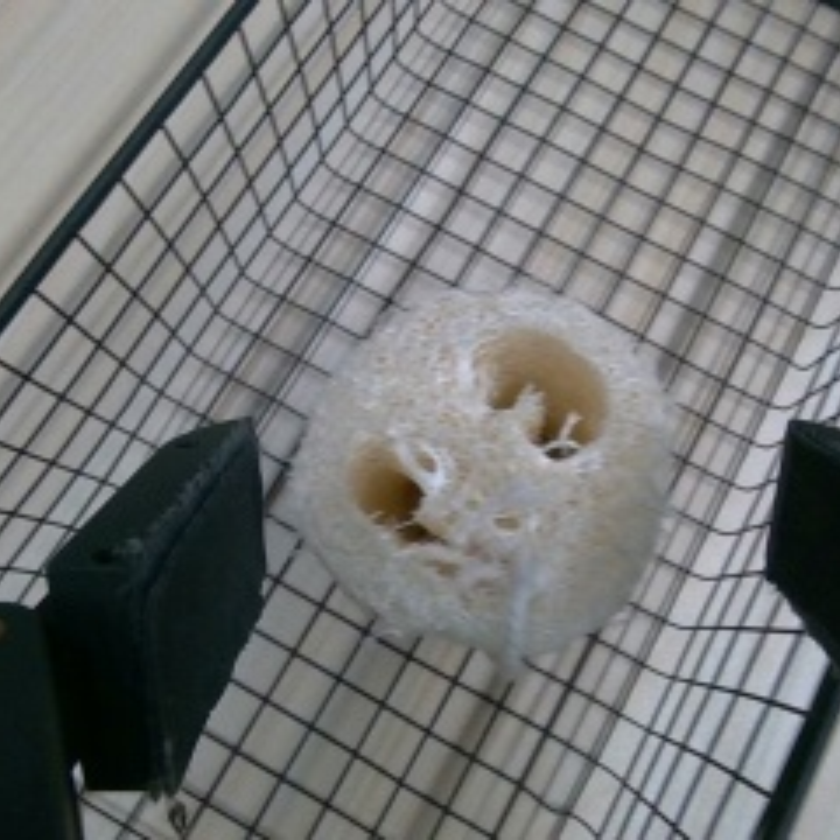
Which is the more faraway one, the loofah at column 484, row 467 or the basket at column 757, row 169? The basket
From this photo, how wide is the loofah at column 484, row 467? Round it. 6 cm
If I drew a straight line from the basket at column 757, row 169 to the loofah at column 484, row 467, how long would it be? Round it. 16 cm
